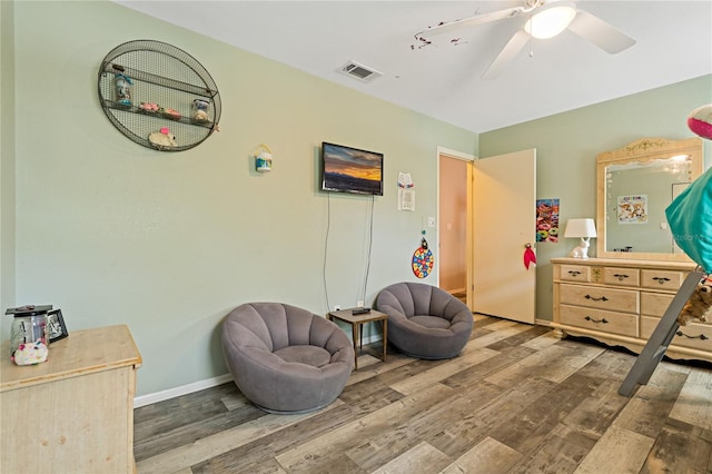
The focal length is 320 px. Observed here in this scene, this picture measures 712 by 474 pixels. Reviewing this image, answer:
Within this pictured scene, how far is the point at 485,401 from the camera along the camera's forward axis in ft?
7.59

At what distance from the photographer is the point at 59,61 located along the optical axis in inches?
77.6

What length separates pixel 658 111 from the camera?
3387 millimetres

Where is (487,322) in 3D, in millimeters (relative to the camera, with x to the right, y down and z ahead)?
(1812, 1170, 4371)

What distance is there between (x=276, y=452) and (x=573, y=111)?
187 inches

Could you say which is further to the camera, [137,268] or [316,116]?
[316,116]

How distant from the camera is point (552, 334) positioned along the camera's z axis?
3.80 meters

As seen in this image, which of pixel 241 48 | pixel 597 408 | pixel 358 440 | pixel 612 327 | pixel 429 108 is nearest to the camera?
pixel 358 440

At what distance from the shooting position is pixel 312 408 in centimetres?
216

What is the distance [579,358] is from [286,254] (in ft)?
9.82

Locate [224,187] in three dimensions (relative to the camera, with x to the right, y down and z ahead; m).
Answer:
(-1.07, -0.40, 2.57)

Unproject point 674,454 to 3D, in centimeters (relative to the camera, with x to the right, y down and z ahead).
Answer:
(175, 119, 174)

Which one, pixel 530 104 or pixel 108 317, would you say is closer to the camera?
pixel 108 317

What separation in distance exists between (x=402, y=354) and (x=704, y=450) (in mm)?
2072

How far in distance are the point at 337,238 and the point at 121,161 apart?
187 cm

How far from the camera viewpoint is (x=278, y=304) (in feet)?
9.11

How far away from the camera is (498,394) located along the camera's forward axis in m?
2.41

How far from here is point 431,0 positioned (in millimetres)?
2096

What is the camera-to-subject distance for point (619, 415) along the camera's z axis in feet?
6.95

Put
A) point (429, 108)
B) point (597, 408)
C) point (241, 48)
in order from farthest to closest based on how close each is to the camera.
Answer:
point (429, 108)
point (241, 48)
point (597, 408)

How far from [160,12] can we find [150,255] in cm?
172

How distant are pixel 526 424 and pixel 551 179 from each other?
3290mm

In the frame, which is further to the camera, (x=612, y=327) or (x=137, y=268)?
(x=612, y=327)
